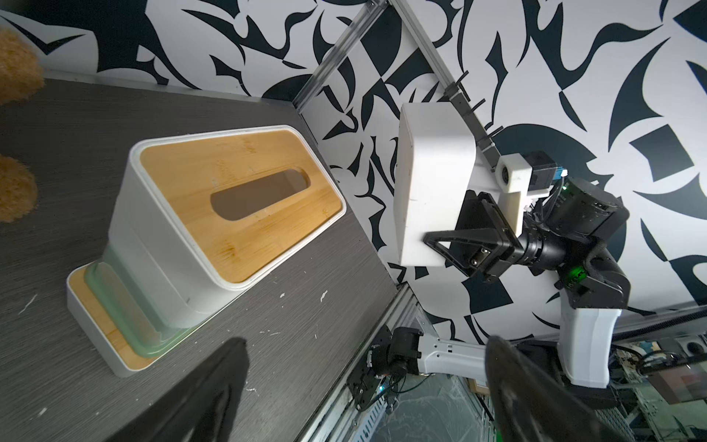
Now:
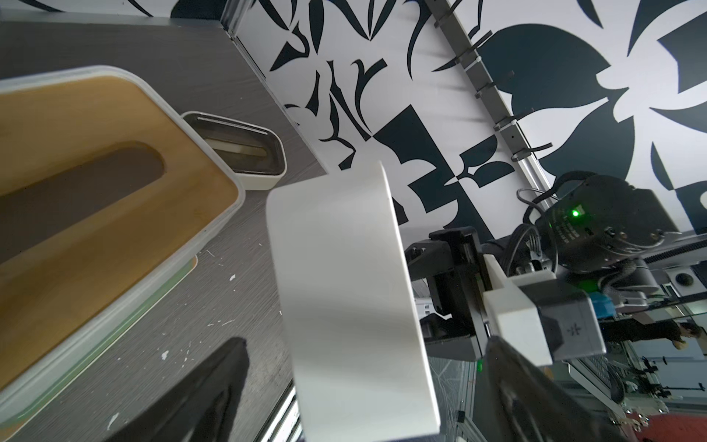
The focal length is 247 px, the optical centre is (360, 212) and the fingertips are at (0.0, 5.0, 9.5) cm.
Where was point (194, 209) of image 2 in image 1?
[323, 209]
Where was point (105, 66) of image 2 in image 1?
[286, 125]
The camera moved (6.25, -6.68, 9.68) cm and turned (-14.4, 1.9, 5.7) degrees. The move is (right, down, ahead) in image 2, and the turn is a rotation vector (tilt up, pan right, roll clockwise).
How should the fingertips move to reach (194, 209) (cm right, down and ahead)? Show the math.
Match in image 1: (323, 209)
Lens distortion: small
With the camera's turn undone = (323, 209) rotated by (14.4, -1.9, -5.7) degrees = (310, 150)
Disparity in x = 310 - 194 = 116 px
Pixels from centre = 310 - 360 = -50 px
Depth = (focal length · move right - pixels from centre · move ahead) / disparity = (247 · 6.25 - (-50) · 9.68) / 116 = (1543.75 - (-484)) / 116 = 2027.75 / 116 = 17.5 cm
Right of the camera = (x - centre x) · depth / focal length = (194 - 360) · 17.5 / 247 = -11.8 cm
Down from the camera = (y - centre y) · depth / focal length = (209 - 212) · 17.5 / 247 = -0.2 cm
From the fingertips = (right, down, depth) - fingertips = (-11.8, -0.2, 17.5) - (0.0, 5.0, 9.5) = (-11.8, -5.2, 8.0) cm
Between the fingers? no
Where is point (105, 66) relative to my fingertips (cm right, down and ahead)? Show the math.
Match in image 1: (286, 125)
Lens distortion: small
With the camera's turn undone = (286, 125) rotated by (14.4, -1.9, -5.7) degrees = (254, 55)
Disparity in x = 254 - 105 = 149 px
Pixels from centre = 254 - 360 = -106 px
Depth = (focal length · move right - pixels from centre · move ahead) / disparity = (247 · 6.25 - (-106) · 9.68) / 149 = (1543.75 - (-1026.08)) / 149 = 2569.83 / 149 = 17.2 cm
Right of the camera ≈ -17.8 cm
Down from the camera ≈ -9.5 cm
From the fingertips = (right, down, depth) - fingertips = (-17.8, -9.5, 17.2) - (0.0, 5.0, 9.5) = (-17.8, -14.5, 7.7) cm
Between the fingers? no
